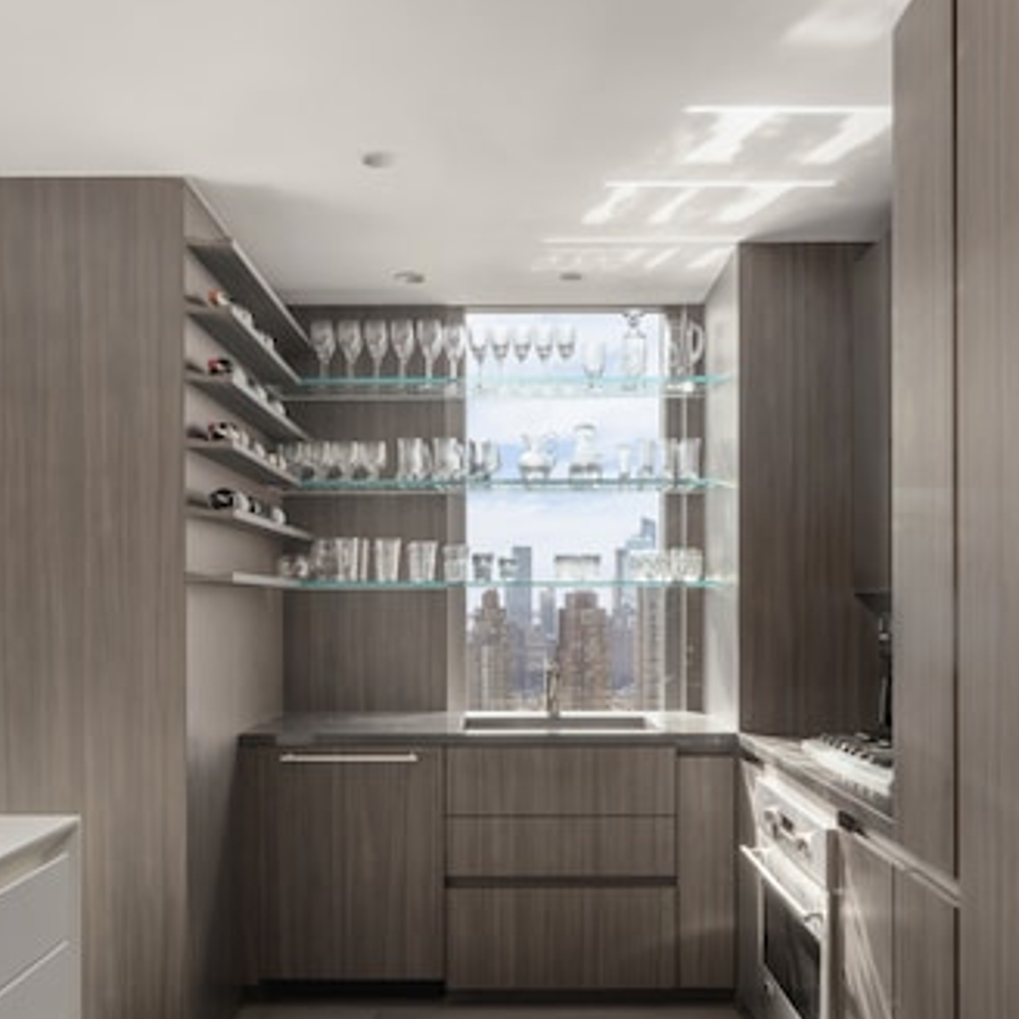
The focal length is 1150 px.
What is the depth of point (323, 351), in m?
4.32
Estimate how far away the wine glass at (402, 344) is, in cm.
429.5
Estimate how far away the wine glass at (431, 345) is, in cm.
439.8
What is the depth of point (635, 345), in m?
4.34
